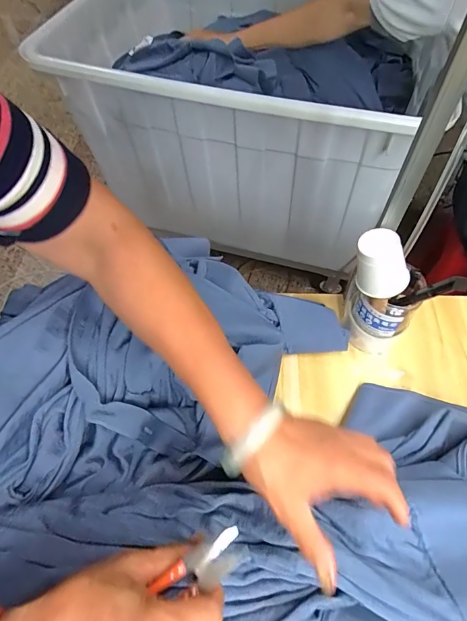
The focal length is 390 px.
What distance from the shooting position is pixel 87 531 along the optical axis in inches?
14.08

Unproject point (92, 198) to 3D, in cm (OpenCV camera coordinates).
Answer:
(-11.2, -9.0, 31.7)

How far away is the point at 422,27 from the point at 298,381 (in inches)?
28.13

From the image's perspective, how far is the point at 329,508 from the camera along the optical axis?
0.374 metres

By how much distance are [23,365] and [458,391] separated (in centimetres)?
52.2

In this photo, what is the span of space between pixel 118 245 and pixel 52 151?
82 mm

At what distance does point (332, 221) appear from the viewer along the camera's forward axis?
1.080 meters

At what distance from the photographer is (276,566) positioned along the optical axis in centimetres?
35.1

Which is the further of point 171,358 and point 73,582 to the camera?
point 171,358

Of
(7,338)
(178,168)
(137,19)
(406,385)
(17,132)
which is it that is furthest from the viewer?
(137,19)

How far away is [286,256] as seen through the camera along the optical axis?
1.244m

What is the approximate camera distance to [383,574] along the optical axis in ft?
1.117

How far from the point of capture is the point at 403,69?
3.453ft

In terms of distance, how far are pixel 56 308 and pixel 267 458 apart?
0.950ft

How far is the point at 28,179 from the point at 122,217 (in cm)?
8.0

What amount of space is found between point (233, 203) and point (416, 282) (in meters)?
0.715

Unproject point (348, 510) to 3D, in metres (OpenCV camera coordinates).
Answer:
(0.106, 0.183, 0.369)

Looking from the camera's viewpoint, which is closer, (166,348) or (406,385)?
(166,348)

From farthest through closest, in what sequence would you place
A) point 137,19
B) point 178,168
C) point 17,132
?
point 137,19, point 178,168, point 17,132

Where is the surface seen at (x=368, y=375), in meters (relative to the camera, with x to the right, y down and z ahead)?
(0.180, 0.085, 0.524)

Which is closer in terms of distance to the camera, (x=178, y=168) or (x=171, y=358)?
(x=171, y=358)

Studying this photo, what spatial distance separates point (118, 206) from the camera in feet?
1.099

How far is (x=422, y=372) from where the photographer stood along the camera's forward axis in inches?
20.71
